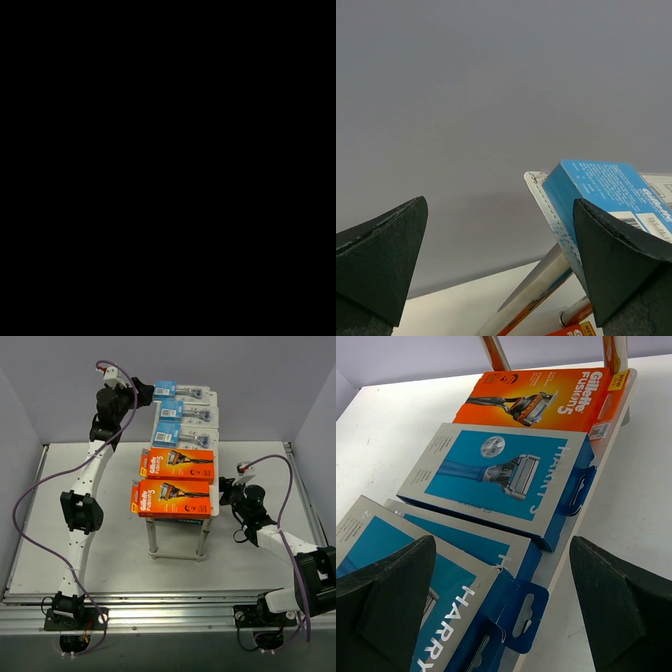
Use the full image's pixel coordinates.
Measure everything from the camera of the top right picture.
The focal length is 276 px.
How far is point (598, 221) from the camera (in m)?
0.11
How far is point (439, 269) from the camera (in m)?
0.42
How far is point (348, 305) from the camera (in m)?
0.08
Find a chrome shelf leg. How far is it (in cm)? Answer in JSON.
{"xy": [532, 287], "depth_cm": 23.1}
